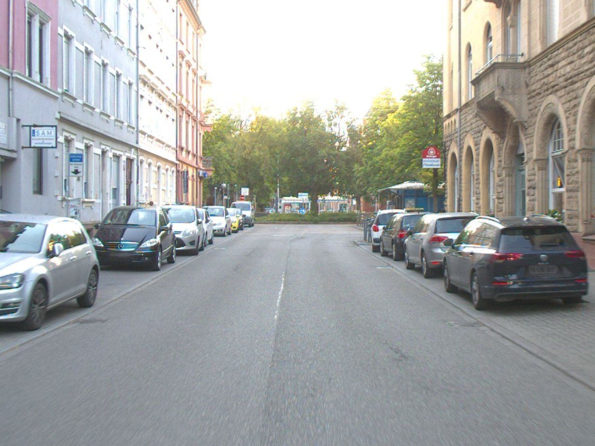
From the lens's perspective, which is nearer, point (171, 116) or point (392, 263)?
point (392, 263)

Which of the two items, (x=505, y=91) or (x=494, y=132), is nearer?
(x=505, y=91)

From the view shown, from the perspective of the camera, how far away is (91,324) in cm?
1150

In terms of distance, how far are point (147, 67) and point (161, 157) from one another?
6.29 metres

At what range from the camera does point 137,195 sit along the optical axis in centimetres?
4034

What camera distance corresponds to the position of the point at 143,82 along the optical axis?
137 ft

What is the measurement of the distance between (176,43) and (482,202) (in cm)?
3164

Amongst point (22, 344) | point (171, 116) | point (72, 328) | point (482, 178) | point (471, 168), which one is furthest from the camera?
point (171, 116)

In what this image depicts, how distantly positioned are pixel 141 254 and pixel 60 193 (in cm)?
870

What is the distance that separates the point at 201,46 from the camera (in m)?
65.7

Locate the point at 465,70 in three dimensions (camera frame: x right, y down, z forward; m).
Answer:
(6.75, -5.84, 30.52)

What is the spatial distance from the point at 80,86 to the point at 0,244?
18.4 meters

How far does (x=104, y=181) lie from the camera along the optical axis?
113ft

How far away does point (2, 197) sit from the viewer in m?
22.3

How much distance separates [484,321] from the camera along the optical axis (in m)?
11.5

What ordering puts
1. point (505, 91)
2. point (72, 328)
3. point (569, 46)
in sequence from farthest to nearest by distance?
point (505, 91), point (569, 46), point (72, 328)

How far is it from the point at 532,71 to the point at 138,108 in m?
24.1

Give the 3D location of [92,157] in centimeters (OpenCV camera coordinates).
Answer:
(-826, -251, 3172)

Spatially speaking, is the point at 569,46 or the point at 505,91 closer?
the point at 569,46

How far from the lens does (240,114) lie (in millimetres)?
79307

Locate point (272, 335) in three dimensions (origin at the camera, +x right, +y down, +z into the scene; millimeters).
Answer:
(-310, 1353, 9773)

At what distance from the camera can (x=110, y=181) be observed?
34475 mm

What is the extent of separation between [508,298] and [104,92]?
85.5ft
